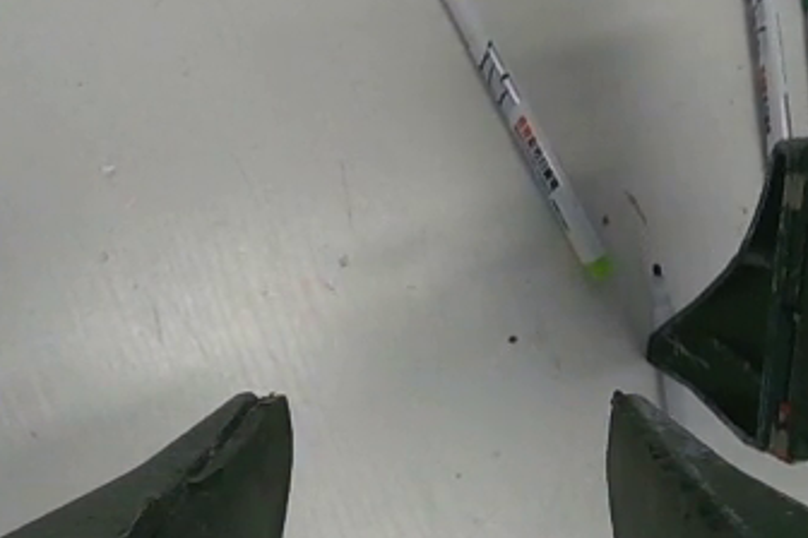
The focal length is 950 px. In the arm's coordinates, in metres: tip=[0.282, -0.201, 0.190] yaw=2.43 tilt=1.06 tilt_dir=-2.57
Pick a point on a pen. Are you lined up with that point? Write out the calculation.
Pen: at (532, 145)
Where the gripper would land if lowered vertically: (212, 412)
Error right in the picture ≈ 0.112 m
Error up in the picture ≈ 0.099 m
Picture right, in the arm's axes = (cos(yaw), sin(yaw)) = (cos(2.43), sin(2.43)) = (-0.757, 0.653)
Picture up, in the arm's axes = (-sin(yaw), cos(yaw)) = (-0.653, -0.757)
Move = error right × picture right + error up × picture up = 0.112 × (-0.757, 0.653) + 0.099 × (-0.653, -0.757) = (-0.149, -0.002) m
Target = tip + move = (0.282, -0.201) + (-0.149, -0.002) = (0.133, -0.203) m
Distance to move = √((-0.149)² + (-0.002)²) = 0.149 m
Lined up (within 0.02 m)? 0.149 ≥ 0.02, so no
